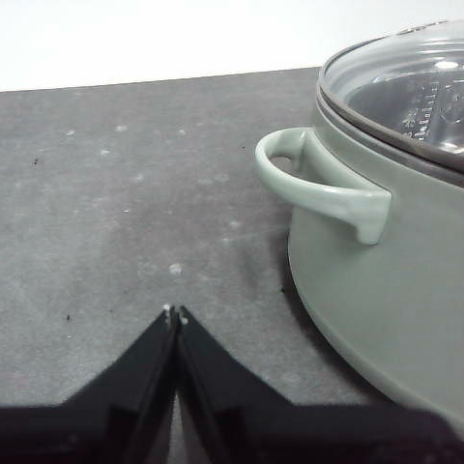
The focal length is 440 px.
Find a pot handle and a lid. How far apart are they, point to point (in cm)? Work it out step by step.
Pot handle: pixel (362, 207), depth: about 17.5 cm
Lid: pixel (405, 86), depth: about 28.4 cm
Difference in the image plane: about 11.2 cm
Depth difference = 28.4 - 17.5 = 10.9 cm
Distance = sqrt(difference in the image plane^2 + depth difference^2) = sqrt(11.2^2 + 10.9^2) = 15.6 cm
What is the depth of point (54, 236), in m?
0.382
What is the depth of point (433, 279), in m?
0.169
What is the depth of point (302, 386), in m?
0.246
